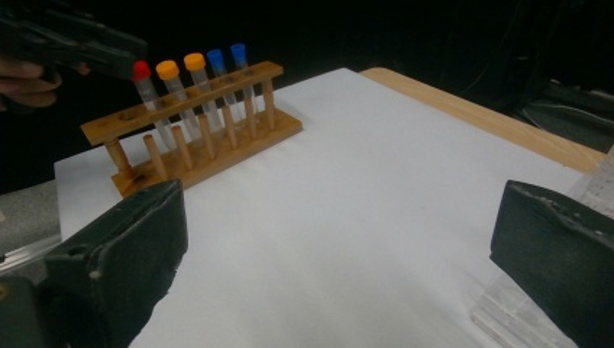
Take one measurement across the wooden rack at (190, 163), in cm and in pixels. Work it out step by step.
True span ≈ 20.0 cm
Edge pixels: (115, 162), (273, 107)
Apparent span = √((273 - 115)² + (162 - 107)²) = 167 px
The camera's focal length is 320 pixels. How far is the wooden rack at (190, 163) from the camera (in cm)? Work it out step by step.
Distance from the camera = focal length · true span / apparent span = 320 · 20.0 / 167 = 38.3 cm
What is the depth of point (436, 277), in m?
0.26
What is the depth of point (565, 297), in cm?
6.8
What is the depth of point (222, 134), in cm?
41.9
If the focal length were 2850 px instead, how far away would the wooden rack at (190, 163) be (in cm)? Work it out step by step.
Distance from the camera = focal length · true span / apparent span = 2850 · 20.0 / 167 = 341.3 cm
